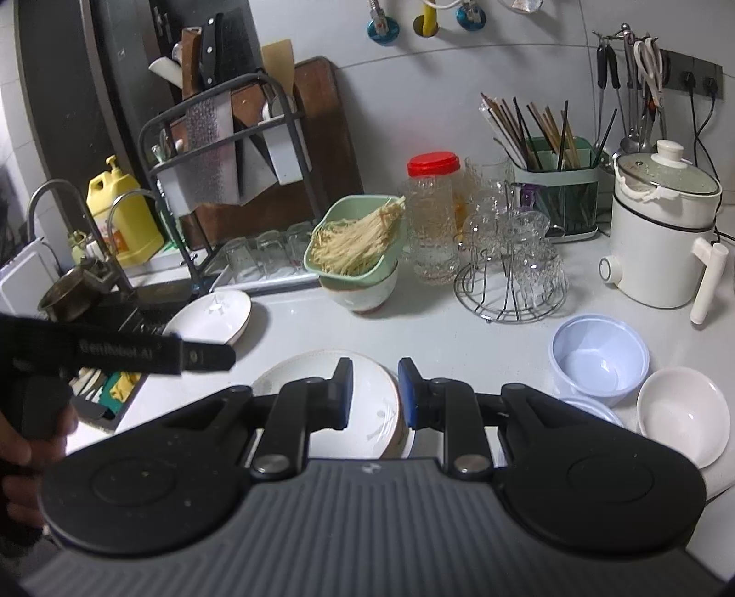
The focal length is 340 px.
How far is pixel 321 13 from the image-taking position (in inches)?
18.09

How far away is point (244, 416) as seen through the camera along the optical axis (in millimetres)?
78

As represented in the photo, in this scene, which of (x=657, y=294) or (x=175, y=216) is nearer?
(x=657, y=294)

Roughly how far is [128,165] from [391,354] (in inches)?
36.88

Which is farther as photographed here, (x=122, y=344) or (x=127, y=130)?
(x=127, y=130)

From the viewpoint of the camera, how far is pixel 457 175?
0.52 metres

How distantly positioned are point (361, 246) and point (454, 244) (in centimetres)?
15.5

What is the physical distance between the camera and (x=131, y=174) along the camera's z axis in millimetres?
795

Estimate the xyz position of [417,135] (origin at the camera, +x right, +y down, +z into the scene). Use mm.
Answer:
(83, -264, 571)

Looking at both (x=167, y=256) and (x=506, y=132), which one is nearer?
(x=506, y=132)

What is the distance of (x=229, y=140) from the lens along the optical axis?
1.470 feet

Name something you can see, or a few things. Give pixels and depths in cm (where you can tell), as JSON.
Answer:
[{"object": "white bowl", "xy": [685, 416]}, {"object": "large plate", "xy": [363, 391], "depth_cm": 36.0}]

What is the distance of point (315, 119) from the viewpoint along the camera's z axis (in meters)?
0.53

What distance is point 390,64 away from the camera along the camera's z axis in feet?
1.66

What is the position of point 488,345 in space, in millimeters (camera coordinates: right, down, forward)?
(143, 78, 395)

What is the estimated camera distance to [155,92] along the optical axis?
0.68 meters

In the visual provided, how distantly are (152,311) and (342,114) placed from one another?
0.64 meters

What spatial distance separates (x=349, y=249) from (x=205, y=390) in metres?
0.29
